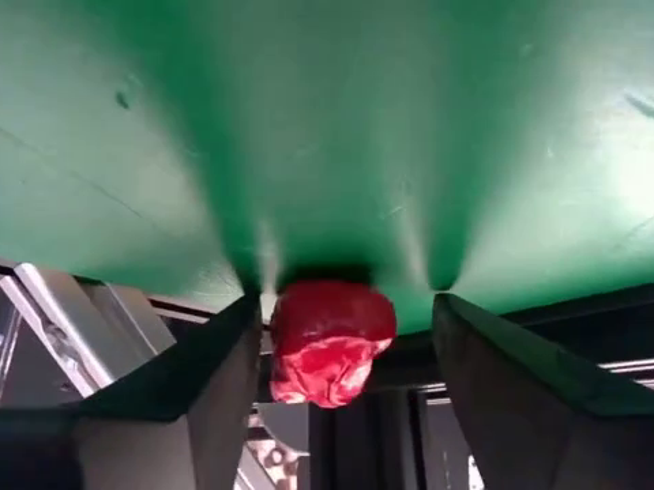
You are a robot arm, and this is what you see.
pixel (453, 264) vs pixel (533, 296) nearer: pixel (453, 264)
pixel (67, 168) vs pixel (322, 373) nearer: pixel (67, 168)
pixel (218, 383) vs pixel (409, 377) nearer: pixel (218, 383)
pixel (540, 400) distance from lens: 6.6 cm
